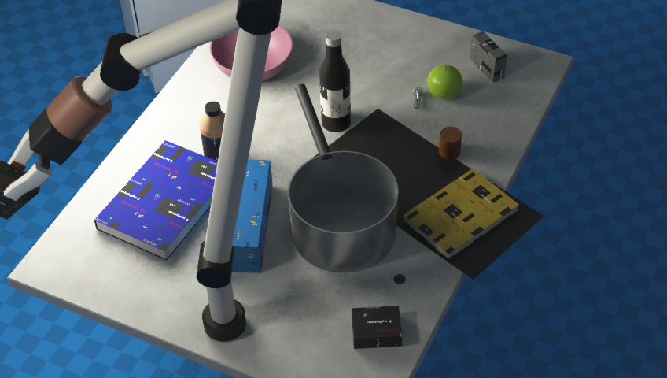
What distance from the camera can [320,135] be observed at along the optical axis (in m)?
2.25

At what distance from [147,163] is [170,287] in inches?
11.52

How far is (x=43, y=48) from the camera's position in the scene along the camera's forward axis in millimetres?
3667

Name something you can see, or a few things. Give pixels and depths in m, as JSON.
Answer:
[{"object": "box", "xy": [488, 56], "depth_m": 2.481}]

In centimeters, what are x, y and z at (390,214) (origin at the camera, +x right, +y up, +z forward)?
(10.1, -4.5, 212.5)

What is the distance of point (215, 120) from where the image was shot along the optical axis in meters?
2.29

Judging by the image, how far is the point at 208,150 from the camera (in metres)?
2.33

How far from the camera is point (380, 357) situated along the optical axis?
2056 mm

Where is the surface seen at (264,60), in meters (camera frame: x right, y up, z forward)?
(-0.094, 0.175, 1.629)

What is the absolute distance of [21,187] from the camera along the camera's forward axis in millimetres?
1804

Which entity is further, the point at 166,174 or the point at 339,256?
the point at 166,174

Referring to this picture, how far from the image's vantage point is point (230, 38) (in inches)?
101.17

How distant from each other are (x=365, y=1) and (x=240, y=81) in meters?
1.10

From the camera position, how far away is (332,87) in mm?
2329

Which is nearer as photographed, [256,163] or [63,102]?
[63,102]

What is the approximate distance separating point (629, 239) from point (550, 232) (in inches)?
7.95

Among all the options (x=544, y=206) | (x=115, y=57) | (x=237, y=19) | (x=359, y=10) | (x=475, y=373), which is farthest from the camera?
(x=544, y=206)

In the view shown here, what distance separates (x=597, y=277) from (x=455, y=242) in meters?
0.95
